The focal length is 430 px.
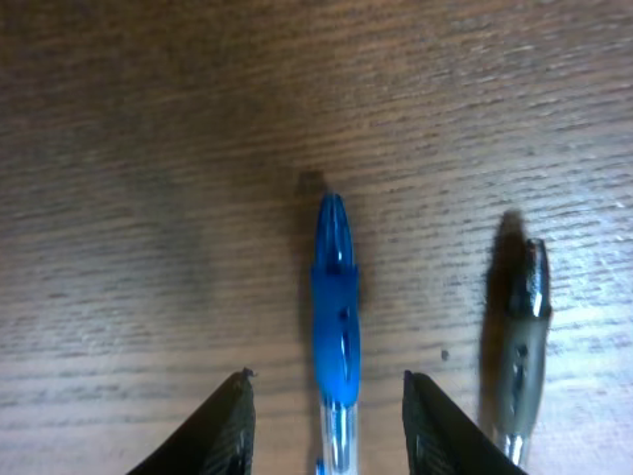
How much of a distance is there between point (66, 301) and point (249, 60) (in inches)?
3.19

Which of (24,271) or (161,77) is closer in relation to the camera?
(161,77)

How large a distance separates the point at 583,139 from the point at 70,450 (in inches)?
6.90

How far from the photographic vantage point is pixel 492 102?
0.087m

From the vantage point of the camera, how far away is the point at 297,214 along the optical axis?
0.101m

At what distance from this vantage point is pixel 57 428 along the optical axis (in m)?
0.139

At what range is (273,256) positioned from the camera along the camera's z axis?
106 millimetres

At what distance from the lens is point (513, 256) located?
0.334 feet

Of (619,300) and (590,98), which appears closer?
(590,98)

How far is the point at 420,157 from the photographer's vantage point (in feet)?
0.304

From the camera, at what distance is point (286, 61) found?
86mm

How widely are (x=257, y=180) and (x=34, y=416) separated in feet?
0.363

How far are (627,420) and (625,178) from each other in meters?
0.079

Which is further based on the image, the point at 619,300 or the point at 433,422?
the point at 619,300

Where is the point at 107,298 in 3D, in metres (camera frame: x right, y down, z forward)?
(-0.055, 0.016, 0.115)

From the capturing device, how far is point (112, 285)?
0.370ft

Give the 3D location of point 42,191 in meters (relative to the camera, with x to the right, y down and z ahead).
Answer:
(-0.064, -0.011, 0.102)

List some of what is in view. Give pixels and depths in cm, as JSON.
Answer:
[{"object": "dark pen", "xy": [517, 345], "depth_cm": 10.4}, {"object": "blue pen", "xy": [335, 317], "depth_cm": 10.0}]
